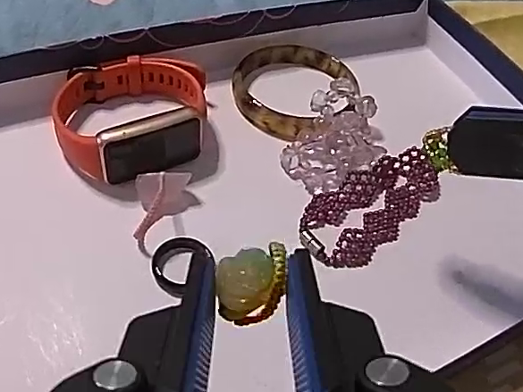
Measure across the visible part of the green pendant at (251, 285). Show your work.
Physical size ~ 1.8 cm
Edge pixels: (251, 247), (251, 324)
Size in pixels = 324 - 247 = 77 px
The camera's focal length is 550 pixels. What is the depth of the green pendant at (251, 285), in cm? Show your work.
Distance from the camera = focal length * physical size / size in pixels = 550 * 1.8 / 77 = 12.9 cm
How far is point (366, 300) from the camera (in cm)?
19.1
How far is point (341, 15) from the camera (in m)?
0.29
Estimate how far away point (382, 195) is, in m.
0.23
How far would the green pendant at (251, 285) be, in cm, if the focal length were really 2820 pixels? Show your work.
Distance from the camera = focal length * physical size / size in pixels = 2820 * 1.8 / 77 = 65.9 cm
